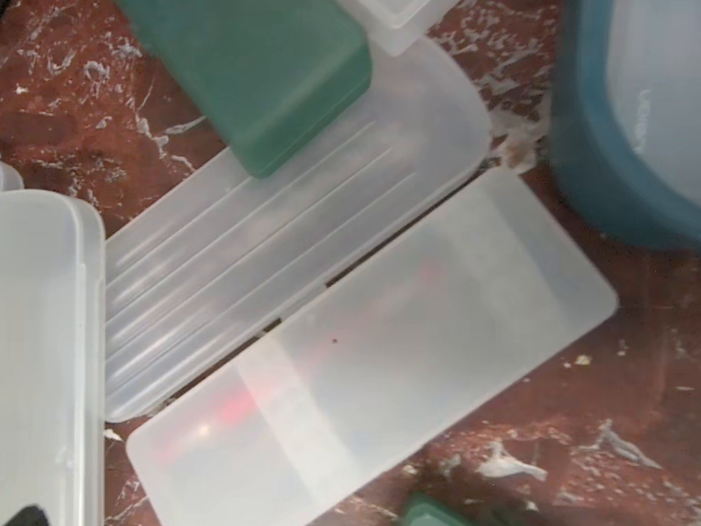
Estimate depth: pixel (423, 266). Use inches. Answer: The distance between the lens and pixel (423, 266) is 7.9 in.
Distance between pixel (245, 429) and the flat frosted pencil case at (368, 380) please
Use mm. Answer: The flat frosted pencil case at (368, 380) lies at a distance from pixel (245, 429) of about 55 mm.
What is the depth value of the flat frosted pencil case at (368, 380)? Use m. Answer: From where the picture was taken, the flat frosted pencil case at (368, 380) is about 0.191 m away.
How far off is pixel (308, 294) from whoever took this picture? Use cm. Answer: The range from the camera to pixel (308, 294) is 21.3 cm.
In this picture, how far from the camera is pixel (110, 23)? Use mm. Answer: Pixel (110, 23) sits 244 mm from the camera.
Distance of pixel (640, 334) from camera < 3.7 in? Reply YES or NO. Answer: NO.
